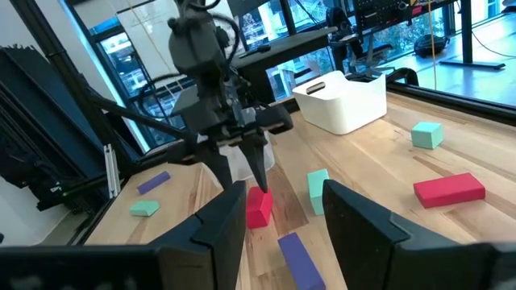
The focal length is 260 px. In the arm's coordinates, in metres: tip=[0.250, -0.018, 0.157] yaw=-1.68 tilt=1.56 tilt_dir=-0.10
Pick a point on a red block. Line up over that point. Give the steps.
Red block: pixel (452, 189)
Where the gripper would land: below the picture
Gap right in the picture ≈ 0.158 m
Gap up in the picture ≈ 0.156 m
Picture right, in the arm's axes = (cos(yaw), sin(yaw)) = (cos(-1.68), sin(-1.68)) = (-0.109, -0.994)
Picture up, in the arm's axes = (-sin(yaw), cos(yaw)) = (0.994, -0.109)
Move = gap right × picture right + gap up × picture up = 0.158 × (-0.109, -0.994) + 0.156 × (0.994, -0.109) = (0.138, -0.174) m
Target = tip + move = (0.250, -0.018) + (0.138, -0.174) = (0.388, -0.192) m
Length of the move = √(0.138² + (-0.174)²) = 0.222 m
Lined up before the move (within 0.02 m)? 0.222 ≥ 0.02, so no
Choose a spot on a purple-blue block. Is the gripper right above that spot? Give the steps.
Purple-blue block: pixel (303, 270)
Where the gripper would land: below the picture
Gap right in the picture ≈ -0.022 m
Gap up in the picture ≈ 0.103 m
Picture right, in the arm's axes = (cos(yaw), sin(yaw)) = (cos(-1.68), sin(-1.68)) = (-0.109, -0.994)
Picture up, in the arm's axes = (-sin(yaw), cos(yaw)) = (0.994, -0.109)
Move = gap right × picture right + gap up × picture up = -0.022 × (-0.109, -0.994) + 0.103 × (0.994, -0.109) = (0.105, 0.011) m
Target = tip + move = (0.250, -0.018) + (0.105, 0.011) = (0.355, -0.007) m
Length of the move = √(0.105² + 0.011²) = 0.106 m
Lined up (within 0.02 m)? 0.106 ≥ 0.02, so no
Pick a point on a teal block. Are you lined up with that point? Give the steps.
Teal block: pixel (316, 176)
Where the gripper would land: below the picture
Gap right in the picture ≈ 0.022 m
Gap up in the picture ≈ 0.234 m
Picture right, in the arm's axes = (cos(yaw), sin(yaw)) = (cos(-1.68), sin(-1.68)) = (-0.109, -0.994)
Picture up, in the arm's axes = (-sin(yaw), cos(yaw)) = (0.994, -0.109)
Move = gap right × picture right + gap up × picture up = 0.022 × (-0.109, -0.994) + 0.234 × (0.994, -0.109) = (0.230, -0.047) m
Target = tip + move = (0.250, -0.018) + (0.230, -0.047) = (0.480, -0.065) m
Length of the move = √(0.230² + (-0.047)²) = 0.235 m
Lined up (within 0.02 m)? 0.235 ≥ 0.02, so no
